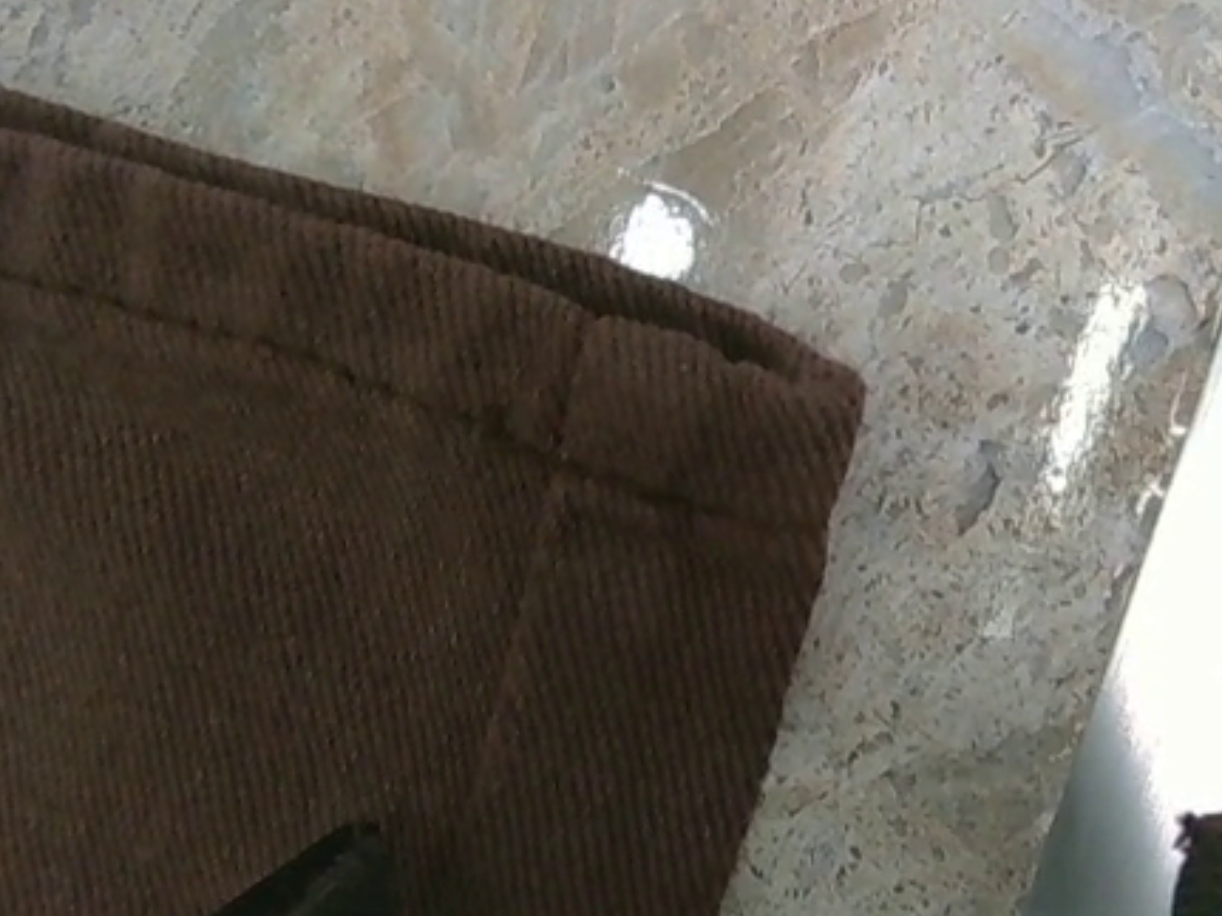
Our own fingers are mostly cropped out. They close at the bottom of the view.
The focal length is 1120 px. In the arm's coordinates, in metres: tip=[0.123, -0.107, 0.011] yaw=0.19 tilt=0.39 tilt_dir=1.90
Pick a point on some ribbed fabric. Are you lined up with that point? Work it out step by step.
Ribbed fabric: pixel (290, 509)
Spot straight below the gripper: (791, 853)
Gap right in the picture: about -0.044 m
Gap up in the picture: about 0.032 m
Picture right, in the arm's axes = (cos(yaw), sin(yaw)) = (cos(0.19), sin(0.19)) = (0.982, 0.189)
Picture up, in the arm's axes = (-sin(yaw), cos(yaw)) = (-0.189, 0.982)
Move = gap right * picture right + gap up * picture up = -0.044 * (0.982, 0.189) + 0.032 * (-0.189, 0.982) = (-0.049, 0.023) m
New position = tip + move = (0.123, -0.107) + (-0.049, 0.023) = (0.074, -0.084) m
Distance to move = sqrt((-0.049)^2 + 0.023^2) = 0.054 m
Lined up (within 0.02 m)? 0.054 >= 0.02, so no
